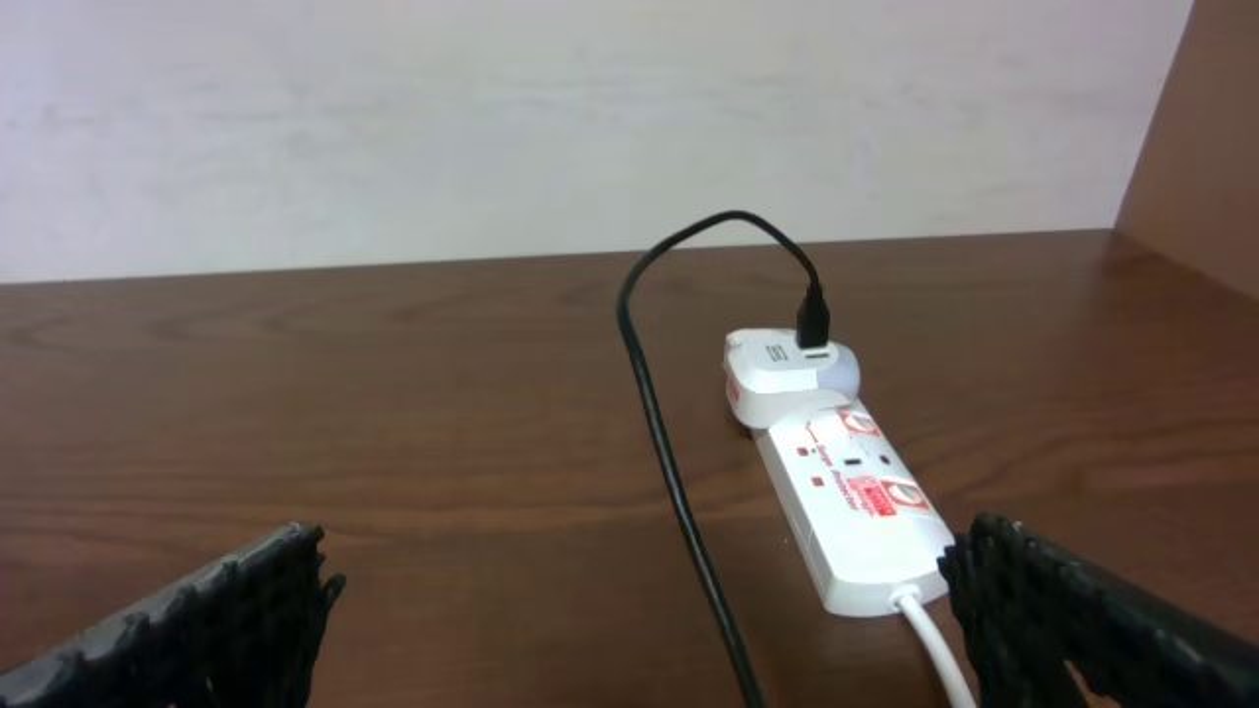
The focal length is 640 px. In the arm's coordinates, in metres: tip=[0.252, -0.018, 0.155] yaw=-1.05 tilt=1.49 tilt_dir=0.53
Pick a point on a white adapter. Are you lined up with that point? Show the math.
White adapter: pixel (868, 528)
Going straight down, the gripper lands: below the picture
Offset right in the picture ≈ 0.102 m
Offset up in the picture ≈ 0.143 m
Picture right, in the arm's axes = (cos(yaw), sin(yaw)) = (cos(-1.05), sin(-1.05)) = (0.498, -0.867)
Picture up, in the arm's axes = (-sin(yaw), cos(yaw)) = (0.867, 0.498)
Move = offset right × picture right + offset up × picture up = 0.102 × (0.498, -0.867) + 0.143 × (0.867, 0.498) = (0.175, -0.017) m
Target = tip + move = (0.252, -0.018) + (0.175, -0.017) = (0.427, -0.035) m
Length of the move = √(0.175² + (-0.017)²) = 0.176 m
Lined up (within 0.02 m)? 0.176 ≥ 0.02, so no
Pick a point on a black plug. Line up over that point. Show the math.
Black plug: pixel (815, 313)
Going straight down, the gripper lands: below the picture
Offset right in the picture ≈ 0.099 m
Offset up in the picture ≈ 0.250 m
Picture right, in the arm's axes = (cos(yaw), sin(yaw)) = (cos(-1.05), sin(-1.05)) = (0.498, -0.867)
Picture up, in the arm's axes = (-sin(yaw), cos(yaw)) = (0.867, 0.498)
Move = offset right × picture right + offset up × picture up = 0.099 × (0.498, -0.867) + 0.250 × (0.867, 0.498) = (0.266, 0.039) m
Target = tip + move = (0.252, -0.018) + (0.266, 0.039) = (0.518, 0.021) m
Length of the move = √(0.266² + 0.039²) = 0.269 m
Lined up before moving (within 0.02 m)? 0.269 ≥ 0.02, so no
